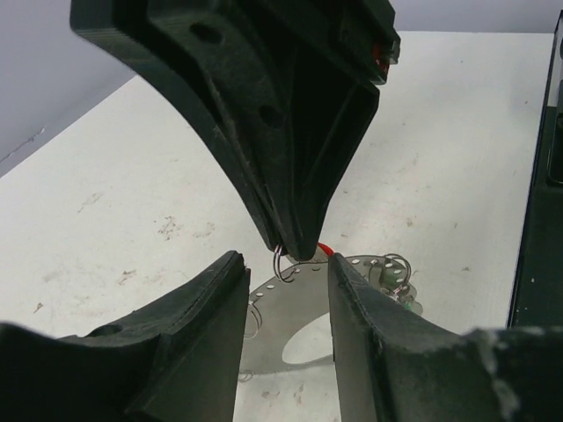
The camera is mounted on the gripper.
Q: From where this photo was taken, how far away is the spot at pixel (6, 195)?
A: About 56.1 cm.
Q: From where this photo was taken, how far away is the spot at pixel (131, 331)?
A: About 7.3 cm.
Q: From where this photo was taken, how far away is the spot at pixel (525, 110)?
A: About 45.2 cm.
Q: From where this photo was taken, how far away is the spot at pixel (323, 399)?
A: About 27.9 cm.
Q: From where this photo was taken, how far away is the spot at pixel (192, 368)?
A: About 7.9 cm.
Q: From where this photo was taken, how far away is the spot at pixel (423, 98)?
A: About 51.2 cm.
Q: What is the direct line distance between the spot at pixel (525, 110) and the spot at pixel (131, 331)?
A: I'd say 52.2 cm.
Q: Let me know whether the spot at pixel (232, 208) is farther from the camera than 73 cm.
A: No
